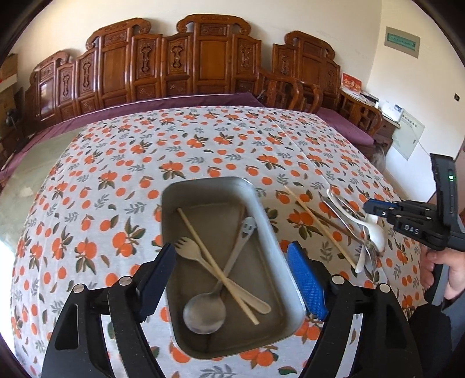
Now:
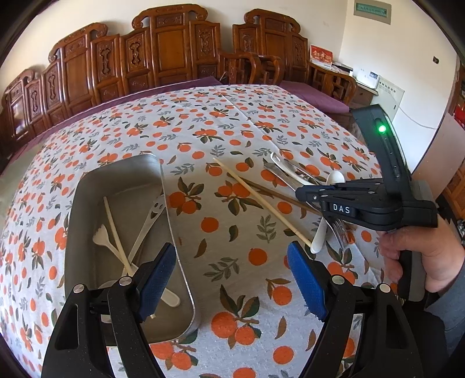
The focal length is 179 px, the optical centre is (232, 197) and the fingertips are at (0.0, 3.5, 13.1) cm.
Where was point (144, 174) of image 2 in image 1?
[228, 194]
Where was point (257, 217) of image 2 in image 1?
[319, 242]
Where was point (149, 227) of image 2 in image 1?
[242, 245]
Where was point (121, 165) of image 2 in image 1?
[209, 183]
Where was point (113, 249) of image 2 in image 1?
[205, 264]
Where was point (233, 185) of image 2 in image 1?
[300, 214]
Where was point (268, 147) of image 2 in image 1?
[321, 181]
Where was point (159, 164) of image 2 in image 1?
[250, 189]
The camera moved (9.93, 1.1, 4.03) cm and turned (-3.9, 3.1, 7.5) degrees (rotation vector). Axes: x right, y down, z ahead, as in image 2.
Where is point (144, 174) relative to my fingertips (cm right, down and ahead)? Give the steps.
Match in image 1: (228, 194)
Lens distortion: too large to triangulate
Depth ≈ 22.7 cm
Right of the camera ≈ -12.2 cm
Down from the camera ≈ -3.3 cm
Offset = (right, down, depth) - fingertips = (-12.2, -3.3, 22.7) - (0.0, 3.5, 13.1) = (-12.2, -6.8, 9.6) cm
Between the fingers? no
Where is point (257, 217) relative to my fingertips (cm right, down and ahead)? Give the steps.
Match in image 1: (319, 242)
Lens distortion: too large to triangulate
Depth ≈ 22.2 cm
Right of the camera = (x - centre x) × depth / focal length = (257 - 232) × 22.2 / 179 = 3.1 cm
Down from the camera = (y - centre y) × depth / focal length = (217 - 197) × 22.2 / 179 = 2.5 cm
Offset = (right, down, depth) - fingertips = (3.1, 2.5, 22.2) - (0.0, 3.5, 13.1) = (3.1, -1.0, 9.1) cm
Between the fingers? no
